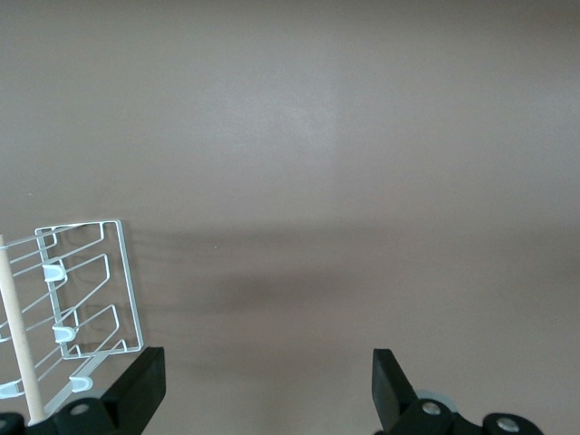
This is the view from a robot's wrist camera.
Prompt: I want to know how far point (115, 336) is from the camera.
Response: 23.6 inches

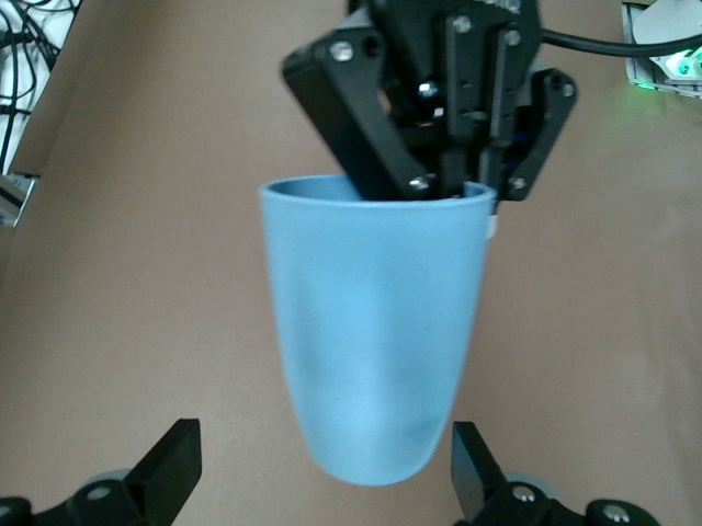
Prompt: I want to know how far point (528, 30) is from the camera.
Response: 6.8 inches

